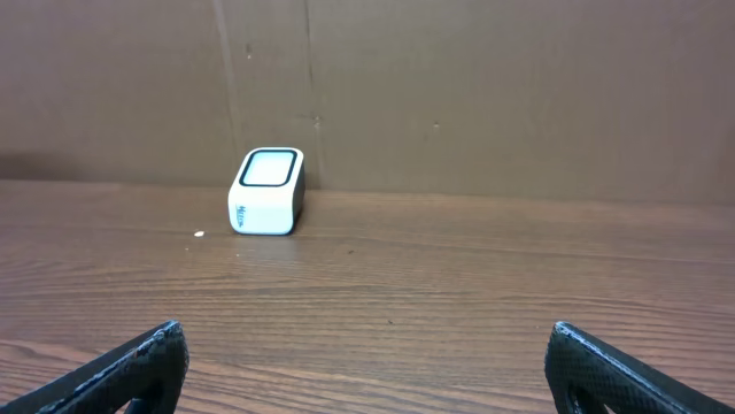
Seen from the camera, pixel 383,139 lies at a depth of 609 mm.
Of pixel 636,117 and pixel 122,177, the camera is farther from pixel 122,177.
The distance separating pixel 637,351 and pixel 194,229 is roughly 537 mm.
